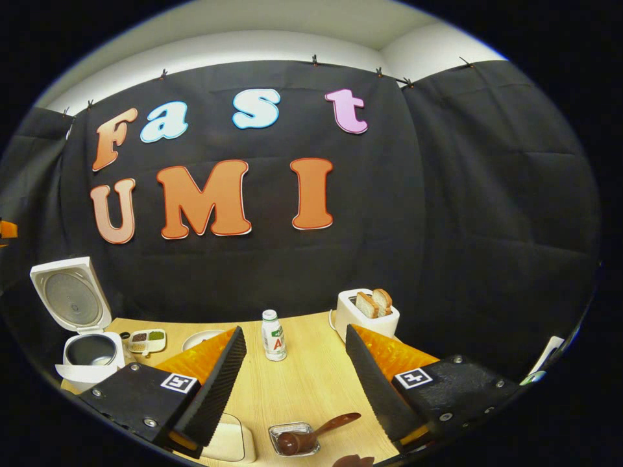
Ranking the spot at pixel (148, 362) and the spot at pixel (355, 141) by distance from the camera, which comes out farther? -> The spot at pixel (355, 141).
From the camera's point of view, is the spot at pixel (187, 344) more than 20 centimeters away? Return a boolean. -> True
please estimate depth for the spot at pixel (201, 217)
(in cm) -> Approximately 67.0 centimeters.
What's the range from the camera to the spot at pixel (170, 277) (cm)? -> Approximately 67.3 centimeters.
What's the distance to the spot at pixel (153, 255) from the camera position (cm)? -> Approximately 64.5 centimeters.
